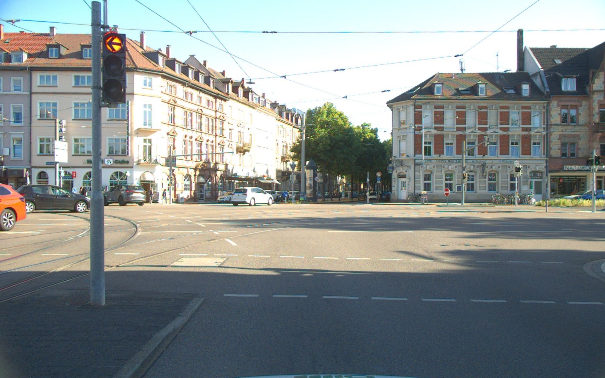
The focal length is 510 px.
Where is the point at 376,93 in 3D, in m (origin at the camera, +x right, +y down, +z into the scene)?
(3.11, -4.01, 23.04)

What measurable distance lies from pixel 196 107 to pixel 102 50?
6348cm

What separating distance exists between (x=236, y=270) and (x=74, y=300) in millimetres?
2962

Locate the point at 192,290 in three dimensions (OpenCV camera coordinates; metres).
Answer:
(-1.62, 1.41, 7.16)

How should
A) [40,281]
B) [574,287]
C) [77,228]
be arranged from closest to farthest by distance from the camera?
[40,281], [574,287], [77,228]

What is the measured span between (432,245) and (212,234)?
20.7 ft

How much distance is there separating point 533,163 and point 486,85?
33.0ft

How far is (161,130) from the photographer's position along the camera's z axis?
191 ft

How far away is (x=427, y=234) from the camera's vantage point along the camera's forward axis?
1605 cm

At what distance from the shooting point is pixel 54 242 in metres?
13.2

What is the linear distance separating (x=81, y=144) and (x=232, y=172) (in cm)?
2523

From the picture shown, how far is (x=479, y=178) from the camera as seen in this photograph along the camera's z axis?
5797 centimetres

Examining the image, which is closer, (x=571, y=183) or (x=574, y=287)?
(x=574, y=287)

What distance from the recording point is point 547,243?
14163 millimetres

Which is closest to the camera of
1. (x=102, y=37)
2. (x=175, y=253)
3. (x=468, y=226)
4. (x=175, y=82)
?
(x=102, y=37)

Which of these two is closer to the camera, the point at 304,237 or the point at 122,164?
the point at 304,237

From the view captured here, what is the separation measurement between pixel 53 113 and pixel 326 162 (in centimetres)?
3447

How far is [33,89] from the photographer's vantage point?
187ft

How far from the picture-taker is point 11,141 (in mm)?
56896

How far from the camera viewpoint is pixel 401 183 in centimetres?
5949

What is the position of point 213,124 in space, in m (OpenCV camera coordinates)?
(-13.49, -8.34, 72.85)

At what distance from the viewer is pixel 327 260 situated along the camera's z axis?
1018 centimetres

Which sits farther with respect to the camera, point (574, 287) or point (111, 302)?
point (574, 287)
